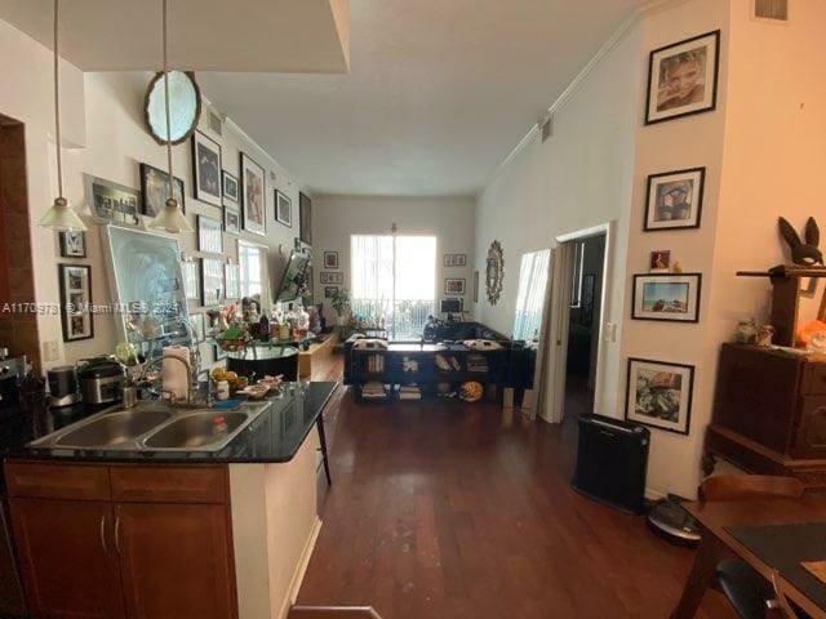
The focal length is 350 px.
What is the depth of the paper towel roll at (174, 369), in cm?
185.9
